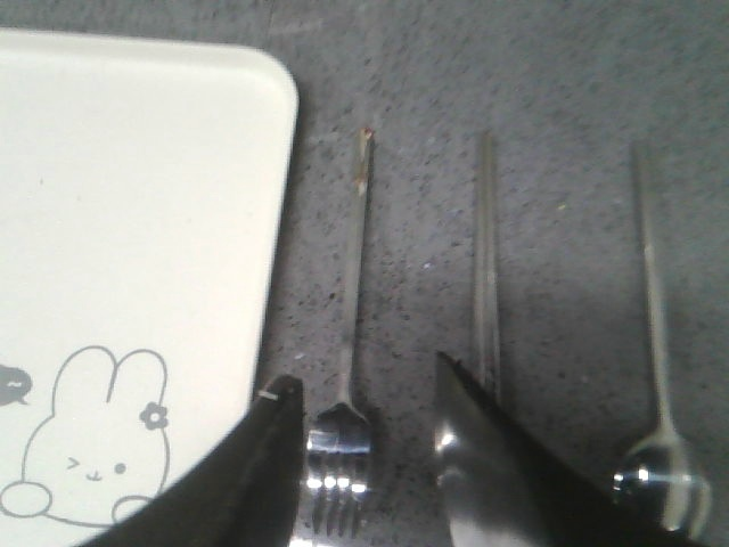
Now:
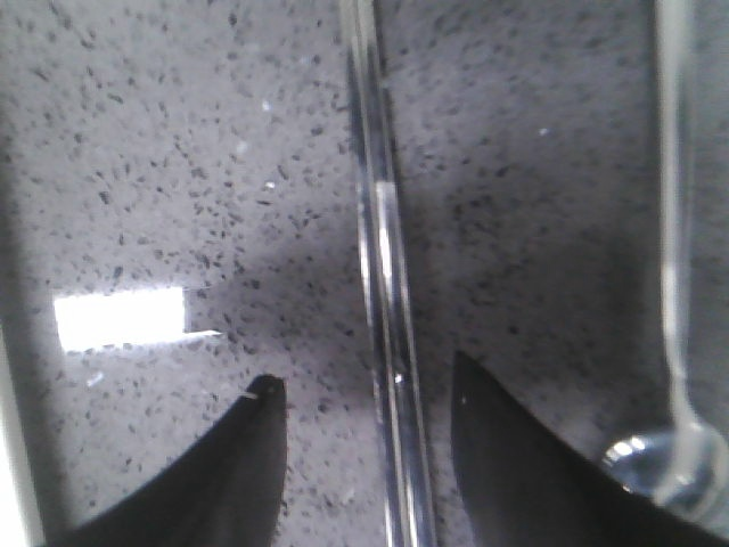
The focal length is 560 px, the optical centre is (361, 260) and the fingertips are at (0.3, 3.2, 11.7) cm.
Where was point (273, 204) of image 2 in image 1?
[425, 276]
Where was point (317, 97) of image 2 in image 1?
[457, 228]
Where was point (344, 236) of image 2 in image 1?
[463, 299]
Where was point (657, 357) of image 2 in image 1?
[653, 404]
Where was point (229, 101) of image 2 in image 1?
[412, 223]
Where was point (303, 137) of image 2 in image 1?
[447, 245]
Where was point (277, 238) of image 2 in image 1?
[424, 294]
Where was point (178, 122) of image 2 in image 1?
[383, 228]
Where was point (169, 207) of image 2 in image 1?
[368, 267]
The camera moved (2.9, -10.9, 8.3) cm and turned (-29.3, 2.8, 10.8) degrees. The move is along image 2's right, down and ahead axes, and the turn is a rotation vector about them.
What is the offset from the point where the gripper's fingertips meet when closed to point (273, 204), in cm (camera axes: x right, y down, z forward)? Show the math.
Same point in image 1: (425, 276)
Lens distortion: small
With the camera's turn undone = (425, 276) rotated by (29.3, -2.8, -10.8) degrees = (376, -43)
Parallax in y = -43 - 204 = -247 px
Pixels from centre = -43 - 260 = -303 px
Depth = (focal length * move down - pixels from centre * move ahead) / parallax = (560 * (-10.9) - (-303) * 8.3) / (-247) = (-6104 - (-2514.9)) / (-247) = -3589.1 / (-247) = 14.5 cm
Right of the camera = (x - centre x) * depth / focal length = (273 - 361) * 14.5 / 560 = -2.3 cm
Down from the camera = (y - centre y) * depth / focal length = (204 - 260) * 14.5 / 560 = -1.4 cm
From the fingertips = (right, down, depth) - fingertips = (-2.3, -1.4, 14.5) - (0.3, 3.2, 11.7) = (-2.6, -4.6, 2.8) cm
Would the fingertips close on that exact spot? no
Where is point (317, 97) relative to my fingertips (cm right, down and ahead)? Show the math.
Same point in image 1: (457, 228)
Lens distortion: small
With the camera's turn undone = (457, 228) rotated by (29.3, -2.8, -10.8) degrees = (404, -114)
Parallax in y = -114 - 97 = -211 px
Pixels from centre = -114 - 260 = -374 px
Depth = (focal length * move down - pixels from centre * move ahead) / parallax = (560 * (-10.9) - (-374) * 8.3) / (-211) = (-6104 - (-3104.2)) / (-211) = -2999.8 / (-211) = 14.2 cm
Right of the camera = (x - centre x) * depth / focal length = (317 - 361) * 14.2 / 560 = -1.1 cm
Down from the camera = (y - centre y) * depth / focal length = (97 - 260) * 14.2 / 560 = -4.1 cm
From the fingertips = (right, down, depth) - fingertips = (-1.1, -4.1, 14.2) - (0.3, 3.2, 11.7) = (-1.4, -7.3, 2.5) cm
Would the fingertips close on that exact spot? no
